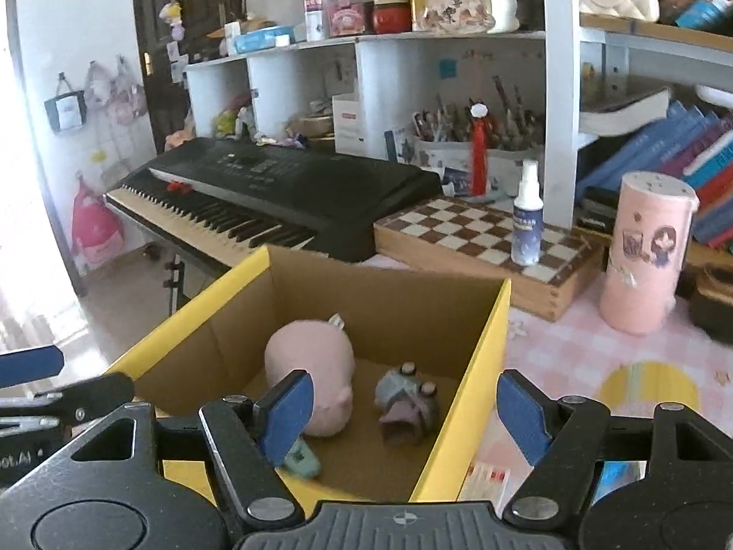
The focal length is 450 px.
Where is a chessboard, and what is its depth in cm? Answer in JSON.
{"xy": [479, 239], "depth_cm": 55.9}
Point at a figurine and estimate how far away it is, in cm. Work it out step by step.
Pixel: (410, 401)
Edges: (401, 365), (410, 435)
Span in the image = √((410 - 401)² + (435 - 365)²) = 71 px
Physical span ≈ 5.7 cm
Depth = focal length · physical span / span in the image = 450 · 5.7 / 71 = 36.1 cm
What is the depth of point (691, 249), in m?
0.523
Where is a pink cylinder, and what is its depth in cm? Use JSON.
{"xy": [647, 257], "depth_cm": 39.8}
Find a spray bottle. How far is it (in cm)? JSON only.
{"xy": [526, 215], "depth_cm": 46.5}
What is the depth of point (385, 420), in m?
0.332
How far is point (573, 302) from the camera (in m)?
0.501
